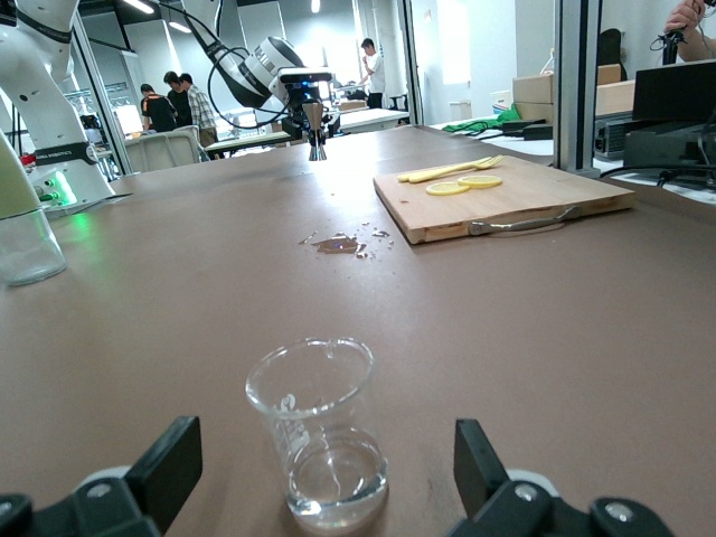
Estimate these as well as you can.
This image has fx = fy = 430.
proximity winner the surface at x=399, y=467 vs the surface at x=191, y=185:
The surface at x=399, y=467
the surface at x=399, y=467 ↔ the surface at x=348, y=414 distance:
3.7 centimeters
the surface at x=262, y=503 observed depth:
18.0 centimeters
camera depth of the surface at x=625, y=170:
57.4 centimeters
the surface at x=559, y=368 z distance from camera:
23.1 centimeters
range the surface at x=559, y=368 to the surface at x=179, y=187:
111.3 centimeters
the surface at x=179, y=187 vs the surface at x=348, y=414 closest:
The surface at x=348, y=414
